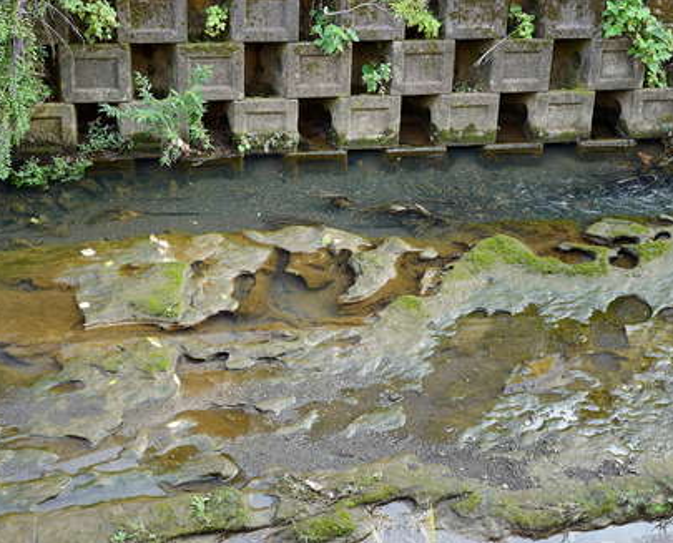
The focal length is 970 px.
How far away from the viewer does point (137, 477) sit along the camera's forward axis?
13.4ft

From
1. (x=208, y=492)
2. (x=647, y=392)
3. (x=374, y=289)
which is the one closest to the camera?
(x=208, y=492)

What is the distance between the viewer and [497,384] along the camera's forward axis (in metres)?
4.95

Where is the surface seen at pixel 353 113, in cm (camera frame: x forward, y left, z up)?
(792, -13, 128)

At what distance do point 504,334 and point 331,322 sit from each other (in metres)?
0.96

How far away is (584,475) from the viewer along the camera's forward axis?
4218 millimetres

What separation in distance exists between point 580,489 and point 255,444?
141 cm

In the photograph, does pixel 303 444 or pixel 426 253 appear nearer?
pixel 303 444

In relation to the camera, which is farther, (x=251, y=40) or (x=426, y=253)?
(x=251, y=40)

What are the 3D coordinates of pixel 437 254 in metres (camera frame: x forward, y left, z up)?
(6.37, -0.66, 0.11)

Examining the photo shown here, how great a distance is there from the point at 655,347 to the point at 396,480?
2000 mm

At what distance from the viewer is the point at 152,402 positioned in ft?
15.1

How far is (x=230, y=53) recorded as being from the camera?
747 centimetres

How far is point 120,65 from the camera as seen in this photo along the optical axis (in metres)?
7.24

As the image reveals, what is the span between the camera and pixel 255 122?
7.74 meters

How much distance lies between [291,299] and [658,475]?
234cm

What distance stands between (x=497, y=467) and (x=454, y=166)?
164 inches

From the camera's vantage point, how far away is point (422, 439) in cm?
446

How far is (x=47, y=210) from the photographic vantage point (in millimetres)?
6714

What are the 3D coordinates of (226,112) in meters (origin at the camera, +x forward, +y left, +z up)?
(7.88, 0.90, 1.30)

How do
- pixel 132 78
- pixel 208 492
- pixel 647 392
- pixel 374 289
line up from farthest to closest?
pixel 132 78 > pixel 374 289 > pixel 647 392 > pixel 208 492

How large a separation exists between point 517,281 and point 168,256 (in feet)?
7.15

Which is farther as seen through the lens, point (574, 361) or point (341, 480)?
point (574, 361)
